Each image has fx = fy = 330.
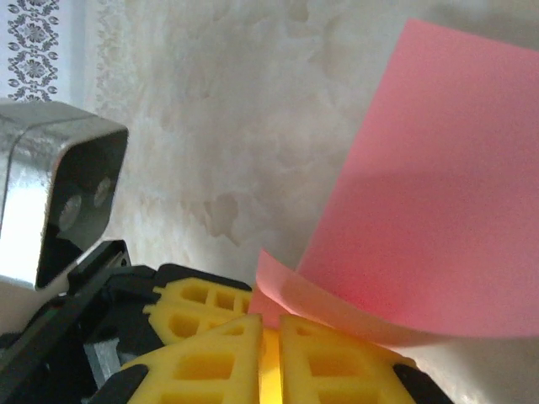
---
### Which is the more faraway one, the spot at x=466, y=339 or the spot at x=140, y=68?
spot at x=140, y=68

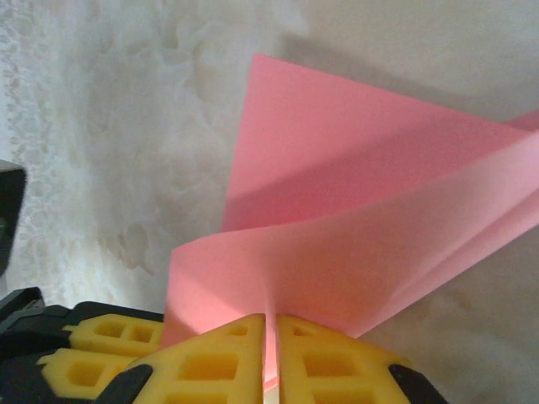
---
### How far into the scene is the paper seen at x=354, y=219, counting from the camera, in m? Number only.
0.076

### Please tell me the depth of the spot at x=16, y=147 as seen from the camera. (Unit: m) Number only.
0.401

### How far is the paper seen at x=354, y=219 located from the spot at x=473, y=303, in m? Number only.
0.030

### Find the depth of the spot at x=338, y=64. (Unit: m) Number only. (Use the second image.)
0.088

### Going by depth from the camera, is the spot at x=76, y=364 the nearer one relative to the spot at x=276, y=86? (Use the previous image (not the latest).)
yes

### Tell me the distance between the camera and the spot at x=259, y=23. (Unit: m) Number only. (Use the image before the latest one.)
0.162

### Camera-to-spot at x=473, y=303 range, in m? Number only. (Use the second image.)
0.070

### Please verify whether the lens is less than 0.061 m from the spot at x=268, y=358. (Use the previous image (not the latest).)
no

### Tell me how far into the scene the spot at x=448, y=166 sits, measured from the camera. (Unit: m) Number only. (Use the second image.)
0.066

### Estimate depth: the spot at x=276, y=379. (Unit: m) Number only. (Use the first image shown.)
0.100

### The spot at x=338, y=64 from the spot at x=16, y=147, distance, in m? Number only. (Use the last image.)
0.456

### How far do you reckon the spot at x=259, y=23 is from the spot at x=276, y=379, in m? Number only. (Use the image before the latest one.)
0.155

